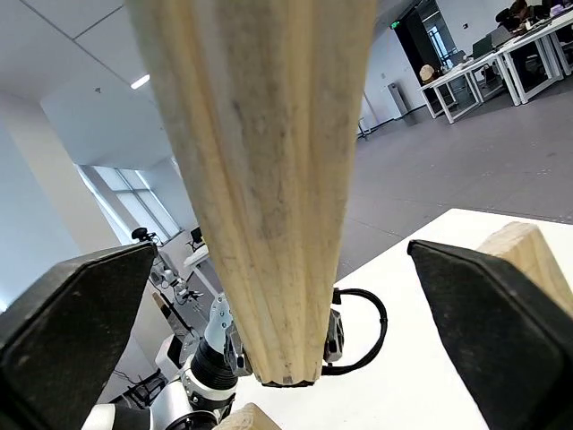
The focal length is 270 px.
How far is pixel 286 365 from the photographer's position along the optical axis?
0.410 feet

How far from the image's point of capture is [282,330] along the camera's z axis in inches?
4.16

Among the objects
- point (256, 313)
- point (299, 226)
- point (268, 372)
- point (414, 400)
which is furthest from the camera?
point (414, 400)

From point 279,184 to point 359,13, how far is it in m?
0.034

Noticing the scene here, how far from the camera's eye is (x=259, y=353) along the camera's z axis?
0.119m

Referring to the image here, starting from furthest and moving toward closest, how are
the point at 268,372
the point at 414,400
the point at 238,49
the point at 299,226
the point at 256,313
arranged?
the point at 414,400, the point at 268,372, the point at 256,313, the point at 299,226, the point at 238,49

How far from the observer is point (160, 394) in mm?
335

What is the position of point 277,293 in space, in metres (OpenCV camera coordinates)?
(-0.002, 0.020, 0.090)

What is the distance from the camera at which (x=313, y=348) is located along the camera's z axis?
11.8 cm

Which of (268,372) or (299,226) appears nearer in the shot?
(299,226)

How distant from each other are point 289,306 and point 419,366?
1.288 ft

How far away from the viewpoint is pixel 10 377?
0.145ft

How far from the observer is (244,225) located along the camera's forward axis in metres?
0.067

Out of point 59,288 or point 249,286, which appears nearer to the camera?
point 59,288

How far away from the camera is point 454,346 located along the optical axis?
0.075 metres

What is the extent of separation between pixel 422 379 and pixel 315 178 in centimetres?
42.2

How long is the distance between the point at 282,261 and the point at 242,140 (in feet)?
0.121

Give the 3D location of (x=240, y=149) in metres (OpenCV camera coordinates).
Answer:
(-0.009, -0.017, 0.056)

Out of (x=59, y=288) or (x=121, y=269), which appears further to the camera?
(x=121, y=269)

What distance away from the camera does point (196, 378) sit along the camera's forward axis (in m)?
0.309

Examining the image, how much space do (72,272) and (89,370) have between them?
0.078ft

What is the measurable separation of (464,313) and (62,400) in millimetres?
94

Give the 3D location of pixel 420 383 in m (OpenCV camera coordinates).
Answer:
(0.186, 0.206, 0.370)
